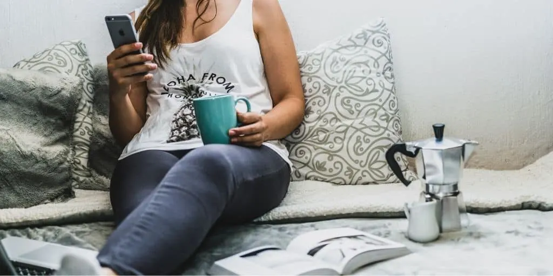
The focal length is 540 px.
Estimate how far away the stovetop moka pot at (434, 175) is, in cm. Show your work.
Edge pixels: (441, 123), (441, 232)
True size ≈ 19.4 cm
Apparent size = 232 - 123 = 109 px
Distance = focal length × true size / apparent size = 540 × 19.4 / 109 = 96.1 cm
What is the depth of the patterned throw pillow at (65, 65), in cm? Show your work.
Edge pixels: (23, 59), (87, 179)
True size ≈ 36.3 cm
Apparent size = √((87 - 23)² + (179 - 59)²) = 136 px
Distance = focal length × true size / apparent size = 540 × 36.3 / 136 = 144.1 cm
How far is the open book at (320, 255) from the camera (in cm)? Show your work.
Edge pixels: (233, 255), (409, 253)
True size ≈ 28.0 cm
Apparent size = √((409 - 233)² + (255 - 253)²) = 176 px
Distance = focal length × true size / apparent size = 540 × 28.0 / 176 = 85.9 cm
